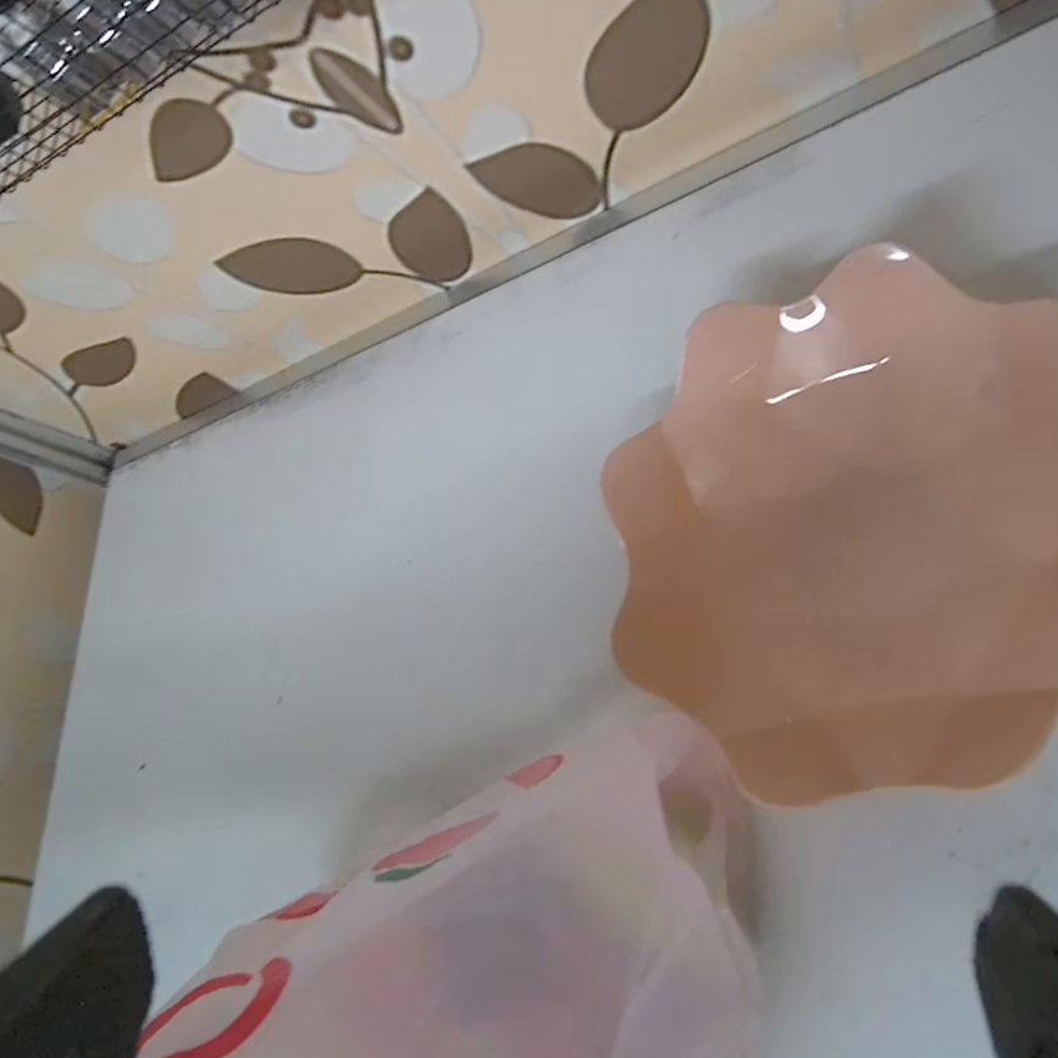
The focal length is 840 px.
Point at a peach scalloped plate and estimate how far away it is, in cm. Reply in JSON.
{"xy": [880, 521], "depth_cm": 43.4}
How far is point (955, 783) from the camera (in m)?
0.324
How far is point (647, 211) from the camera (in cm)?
62.6
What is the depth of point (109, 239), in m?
0.657
